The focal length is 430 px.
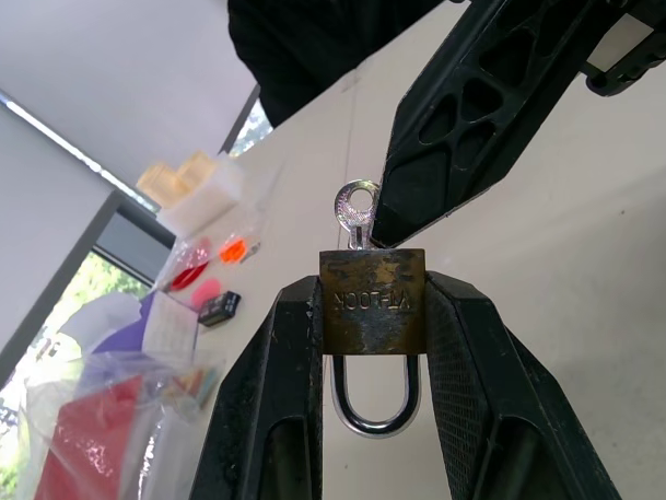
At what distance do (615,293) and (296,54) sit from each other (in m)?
0.722

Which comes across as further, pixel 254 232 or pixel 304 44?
pixel 304 44

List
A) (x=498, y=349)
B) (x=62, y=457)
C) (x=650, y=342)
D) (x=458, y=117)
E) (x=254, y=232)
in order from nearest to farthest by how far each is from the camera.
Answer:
1. (x=498, y=349)
2. (x=458, y=117)
3. (x=650, y=342)
4. (x=62, y=457)
5. (x=254, y=232)

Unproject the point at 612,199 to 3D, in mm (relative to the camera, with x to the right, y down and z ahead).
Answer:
(146, -26, 225)

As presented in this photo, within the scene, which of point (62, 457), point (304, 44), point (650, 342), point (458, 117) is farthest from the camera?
point (304, 44)

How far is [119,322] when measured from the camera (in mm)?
390

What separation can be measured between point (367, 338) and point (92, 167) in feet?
3.120

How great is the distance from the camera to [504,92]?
0.087 meters

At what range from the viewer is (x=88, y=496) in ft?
0.896

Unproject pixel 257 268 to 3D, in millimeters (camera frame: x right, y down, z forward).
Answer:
(-78, 19, 447)

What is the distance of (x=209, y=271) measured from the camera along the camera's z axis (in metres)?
0.519

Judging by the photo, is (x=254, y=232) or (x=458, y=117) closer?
(x=458, y=117)

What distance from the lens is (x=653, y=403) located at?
0.528 ft

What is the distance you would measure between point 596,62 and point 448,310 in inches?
2.92

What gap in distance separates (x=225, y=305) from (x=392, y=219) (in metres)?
0.333

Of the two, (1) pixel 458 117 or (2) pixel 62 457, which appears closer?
(1) pixel 458 117

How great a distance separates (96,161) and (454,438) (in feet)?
3.211

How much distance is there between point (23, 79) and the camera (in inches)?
33.32

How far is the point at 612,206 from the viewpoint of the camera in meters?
0.223

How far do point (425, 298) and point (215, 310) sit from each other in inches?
13.51

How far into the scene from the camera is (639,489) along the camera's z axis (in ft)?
0.491

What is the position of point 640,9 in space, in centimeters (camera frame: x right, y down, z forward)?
(6.2, -4.9, 8.8)

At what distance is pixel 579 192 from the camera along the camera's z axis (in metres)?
0.242
